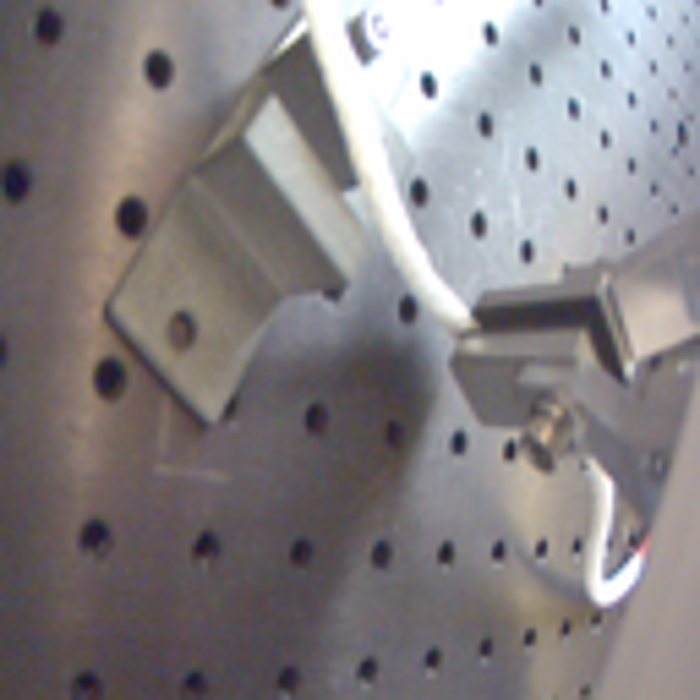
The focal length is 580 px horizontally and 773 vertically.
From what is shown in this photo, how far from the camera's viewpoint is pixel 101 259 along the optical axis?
10.3 centimetres

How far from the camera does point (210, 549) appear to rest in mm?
121

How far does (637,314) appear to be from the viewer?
0.11m

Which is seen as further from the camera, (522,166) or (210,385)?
(522,166)

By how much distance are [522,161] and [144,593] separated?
0.15 meters

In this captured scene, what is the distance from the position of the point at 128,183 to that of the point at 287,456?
56mm

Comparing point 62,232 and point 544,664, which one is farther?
point 544,664

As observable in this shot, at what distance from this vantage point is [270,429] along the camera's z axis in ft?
0.41

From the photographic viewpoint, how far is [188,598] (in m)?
0.11

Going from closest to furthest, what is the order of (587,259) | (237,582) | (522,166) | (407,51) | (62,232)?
(62,232), (237,582), (407,51), (522,166), (587,259)

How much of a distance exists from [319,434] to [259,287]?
3.1 cm

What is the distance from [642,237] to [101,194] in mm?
220

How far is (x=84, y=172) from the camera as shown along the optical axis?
0.328 ft

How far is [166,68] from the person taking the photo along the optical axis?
4.43 inches

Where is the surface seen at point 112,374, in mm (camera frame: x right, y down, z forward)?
(-52, 3, 116)

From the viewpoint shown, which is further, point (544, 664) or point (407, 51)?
point (544, 664)

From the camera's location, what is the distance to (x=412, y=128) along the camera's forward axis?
0.15 meters

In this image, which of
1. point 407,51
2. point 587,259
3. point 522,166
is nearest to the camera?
point 407,51

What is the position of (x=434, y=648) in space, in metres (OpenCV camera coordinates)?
(0.023, 0.065, 0.159)

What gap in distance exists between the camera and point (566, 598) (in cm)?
19.8

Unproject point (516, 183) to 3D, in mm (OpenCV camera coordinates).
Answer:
(52, -41, 177)

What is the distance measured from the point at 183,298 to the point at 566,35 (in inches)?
6.53

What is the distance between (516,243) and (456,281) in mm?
30
